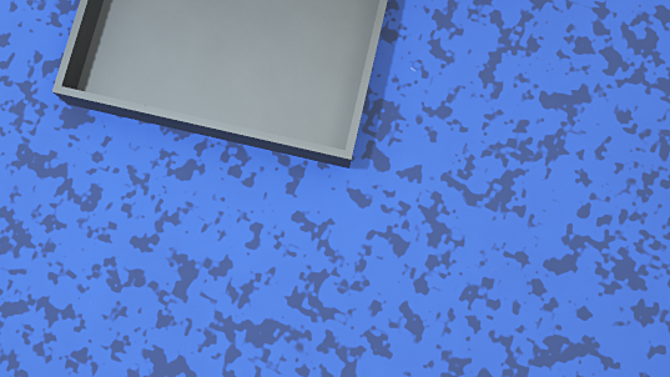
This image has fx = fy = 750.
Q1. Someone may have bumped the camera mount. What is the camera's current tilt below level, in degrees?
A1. 81

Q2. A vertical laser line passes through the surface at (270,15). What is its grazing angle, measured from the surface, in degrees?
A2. 90

